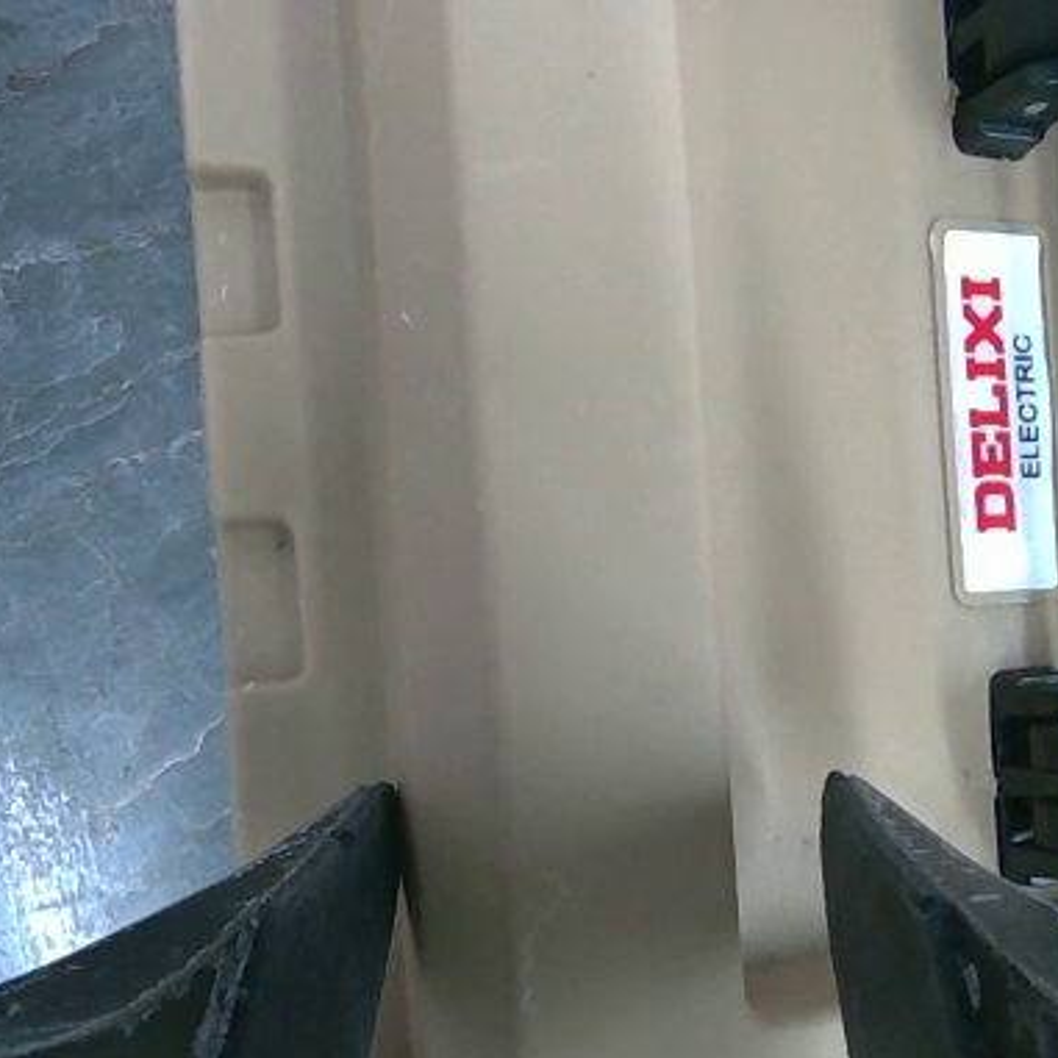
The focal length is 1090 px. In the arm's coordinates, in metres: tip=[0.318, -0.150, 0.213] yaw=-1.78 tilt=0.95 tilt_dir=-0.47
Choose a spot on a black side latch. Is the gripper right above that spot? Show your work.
Black side latch: at (1028, 56)
Spot straight below the gripper: (607, 813)
Gap right in the image ≈ 0.067 m
Gap up in the image ≈ 0.116 m
Image right, in the arm's axes = (cos(yaw), sin(yaw)) = (cos(-1.78), sin(-1.78)) = (-0.208, -0.978)
Image up, in the arm's axes = (-sin(yaw), cos(yaw)) = (0.978, -0.208)
Move = gap right × image right + gap up × image up = 0.067 × (-0.208, -0.978) + 0.116 × (0.978, -0.208) = (0.100, -0.090) m
Goal = tip + move = (0.318, -0.150) + (0.100, -0.090) = (0.418, -0.240) m
Distance to move = √(0.100² + (-0.090)²) = 0.135 m
Lined up (within 0.02 m)? 0.135 ≥ 0.02, so no
